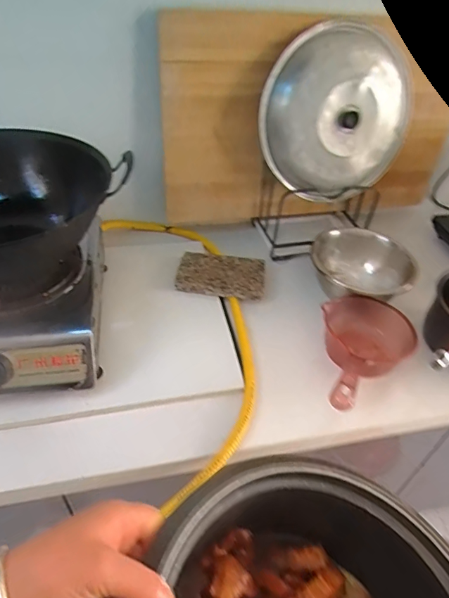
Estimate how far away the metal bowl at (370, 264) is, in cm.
91.0
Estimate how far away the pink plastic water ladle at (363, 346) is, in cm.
73.6
